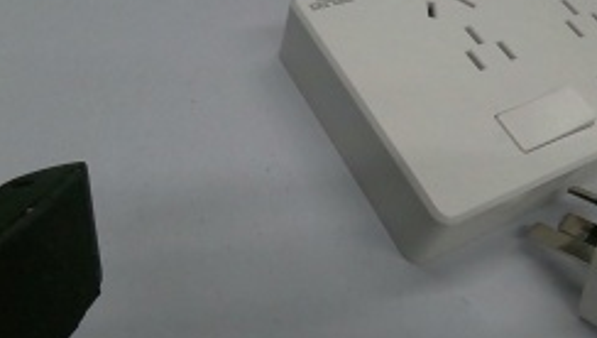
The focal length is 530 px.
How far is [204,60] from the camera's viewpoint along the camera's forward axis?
0.180 meters

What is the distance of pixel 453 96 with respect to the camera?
152mm

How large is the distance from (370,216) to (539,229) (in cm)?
5.0

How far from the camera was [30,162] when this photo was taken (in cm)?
15.2

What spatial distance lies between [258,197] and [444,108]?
5.9 centimetres

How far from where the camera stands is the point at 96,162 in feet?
0.506

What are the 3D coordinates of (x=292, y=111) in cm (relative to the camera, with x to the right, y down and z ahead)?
(-0.2, -1.9, 17.4)

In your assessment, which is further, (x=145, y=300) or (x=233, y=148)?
(x=233, y=148)

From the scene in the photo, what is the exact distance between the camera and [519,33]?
0.559 feet

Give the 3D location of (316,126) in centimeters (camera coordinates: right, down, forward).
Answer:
(0.6, -1.4, 17.1)

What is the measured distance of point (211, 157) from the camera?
0.525ft

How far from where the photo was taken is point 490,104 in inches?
5.99

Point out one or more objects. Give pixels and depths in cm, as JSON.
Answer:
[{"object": "plug", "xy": [593, 275], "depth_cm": 12.1}]

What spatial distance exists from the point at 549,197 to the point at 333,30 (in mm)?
82

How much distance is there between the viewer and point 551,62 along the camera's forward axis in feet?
0.540

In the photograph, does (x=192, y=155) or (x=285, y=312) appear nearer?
(x=285, y=312)

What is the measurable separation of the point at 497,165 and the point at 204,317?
3.41 inches
